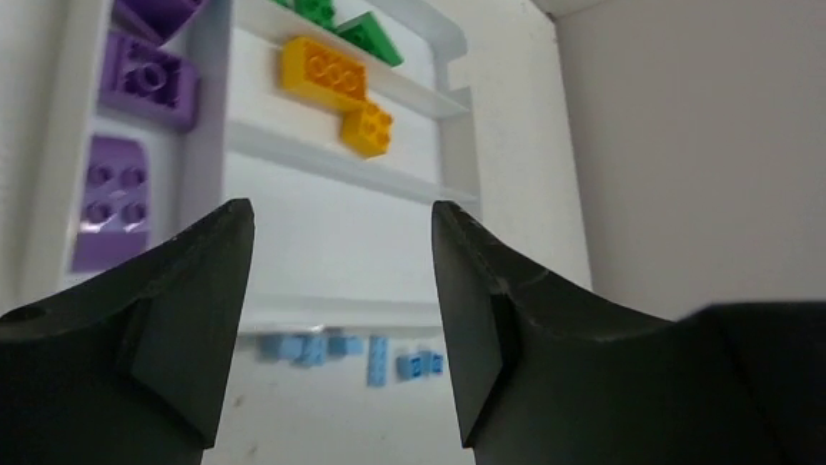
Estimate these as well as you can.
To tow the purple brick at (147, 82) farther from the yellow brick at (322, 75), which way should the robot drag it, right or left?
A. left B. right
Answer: A
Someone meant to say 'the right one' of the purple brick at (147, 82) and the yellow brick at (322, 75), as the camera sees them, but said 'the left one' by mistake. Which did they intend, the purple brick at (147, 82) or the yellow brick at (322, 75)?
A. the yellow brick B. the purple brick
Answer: A
